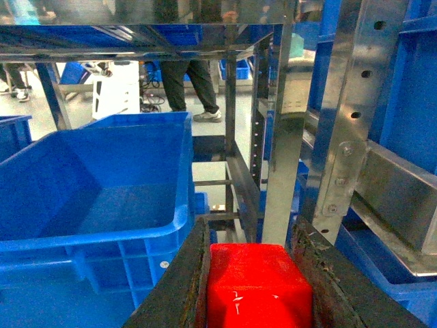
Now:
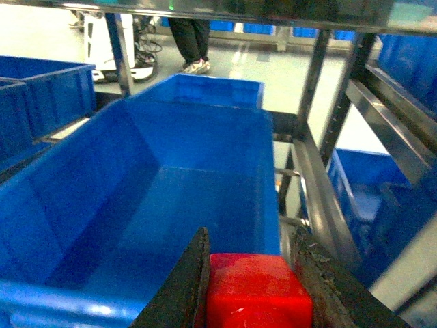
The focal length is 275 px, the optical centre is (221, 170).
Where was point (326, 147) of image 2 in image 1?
[255, 160]
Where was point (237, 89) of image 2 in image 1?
[169, 121]
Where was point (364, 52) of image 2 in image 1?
[264, 76]
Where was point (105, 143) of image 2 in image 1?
[44, 167]
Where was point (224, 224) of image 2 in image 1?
[162, 221]
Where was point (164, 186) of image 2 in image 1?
[107, 203]
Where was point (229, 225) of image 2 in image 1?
[167, 221]
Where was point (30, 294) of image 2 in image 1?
out of view
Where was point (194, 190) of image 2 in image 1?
[134, 201]
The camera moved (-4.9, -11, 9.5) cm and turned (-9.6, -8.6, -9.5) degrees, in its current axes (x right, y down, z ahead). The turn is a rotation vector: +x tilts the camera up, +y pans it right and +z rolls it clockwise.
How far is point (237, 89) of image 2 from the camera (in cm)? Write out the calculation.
Match in image 1: (169, 121)
Lens distortion: small
Corrected for the turn = (169, 121) rotated by (9.6, 8.6, 9.5) degrees = (222, 68)
Shift in y = 68 - 89 = -21 px
Pixels from centre = 68 - 170 = -102 px
Depth = (focal length * move down - pixels from centre * move ahead) / shift = (275 * (-11) - (-102) * 9.5) / (-21) = (-3025 - (-969)) / (-21) = -2056 / (-21) = 97.9 cm
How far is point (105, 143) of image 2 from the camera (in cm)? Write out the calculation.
Match in image 1: (44, 167)
Lens distortion: small
Corrected for the turn = (44, 167) rotated by (9.6, 8.6, 9.5) degrees = (101, 98)
Shift in y = 98 - 143 = -45 px
Pixels from centre = 98 - 170 = -72 px
Depth = (focal length * move down - pixels from centre * move ahead) / shift = (275 * (-11) - (-72) * 9.5) / (-45) = (-3025 - (-684)) / (-45) = -2341 / (-45) = 52.0 cm
